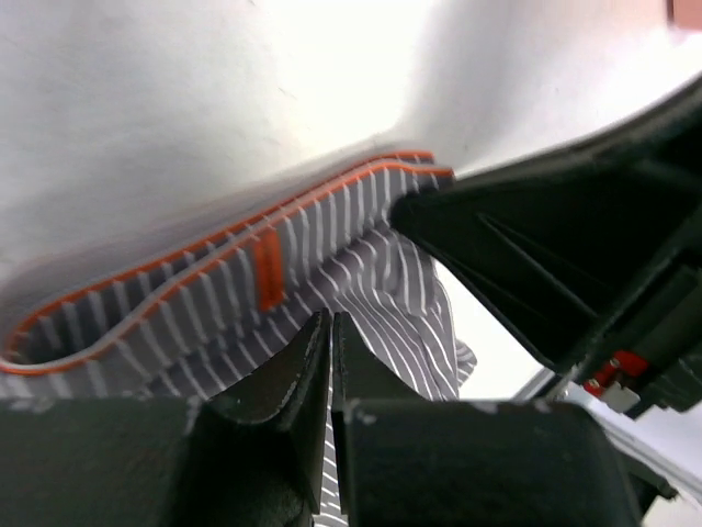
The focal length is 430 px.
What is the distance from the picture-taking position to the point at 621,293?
0.383 ft

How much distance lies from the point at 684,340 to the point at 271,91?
0.13 metres

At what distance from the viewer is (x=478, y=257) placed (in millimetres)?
150

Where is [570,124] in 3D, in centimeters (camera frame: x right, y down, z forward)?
(13.2, -8.6, 25.5)

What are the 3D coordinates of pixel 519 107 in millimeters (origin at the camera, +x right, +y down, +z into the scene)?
(84, -80, 212)

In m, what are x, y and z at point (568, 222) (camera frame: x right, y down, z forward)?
(0.064, -0.013, 0.125)

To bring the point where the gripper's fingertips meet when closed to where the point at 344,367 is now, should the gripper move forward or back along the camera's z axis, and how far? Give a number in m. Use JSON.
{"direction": "back", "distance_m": 0.056}

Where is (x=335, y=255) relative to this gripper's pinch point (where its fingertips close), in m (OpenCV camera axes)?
(0.000, -0.022, 0.013)

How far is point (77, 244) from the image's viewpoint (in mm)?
109

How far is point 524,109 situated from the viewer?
0.22 metres

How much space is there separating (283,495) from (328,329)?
3.04 inches

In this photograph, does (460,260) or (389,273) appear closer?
(460,260)

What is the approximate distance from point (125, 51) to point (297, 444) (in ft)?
0.31

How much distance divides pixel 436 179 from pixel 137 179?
0.11m

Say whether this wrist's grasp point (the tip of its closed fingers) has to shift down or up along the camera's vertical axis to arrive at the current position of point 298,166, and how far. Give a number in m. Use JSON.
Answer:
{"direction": "up", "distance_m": 0.051}

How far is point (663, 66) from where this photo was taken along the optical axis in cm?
30.7

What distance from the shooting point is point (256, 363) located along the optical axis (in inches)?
5.62

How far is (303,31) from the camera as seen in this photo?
4.88 inches

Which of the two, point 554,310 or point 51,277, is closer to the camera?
point 51,277

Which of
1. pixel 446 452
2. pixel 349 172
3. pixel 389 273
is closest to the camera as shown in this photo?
pixel 446 452

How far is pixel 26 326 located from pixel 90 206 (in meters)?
0.03

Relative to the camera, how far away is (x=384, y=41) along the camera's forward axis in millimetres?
144

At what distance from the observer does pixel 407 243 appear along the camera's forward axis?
0.18 m

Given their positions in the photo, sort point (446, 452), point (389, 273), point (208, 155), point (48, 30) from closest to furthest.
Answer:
point (446, 452), point (48, 30), point (208, 155), point (389, 273)

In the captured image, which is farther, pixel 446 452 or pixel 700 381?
pixel 700 381

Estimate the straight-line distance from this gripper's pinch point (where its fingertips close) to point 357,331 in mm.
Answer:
28

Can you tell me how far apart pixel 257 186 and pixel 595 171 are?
0.10 meters
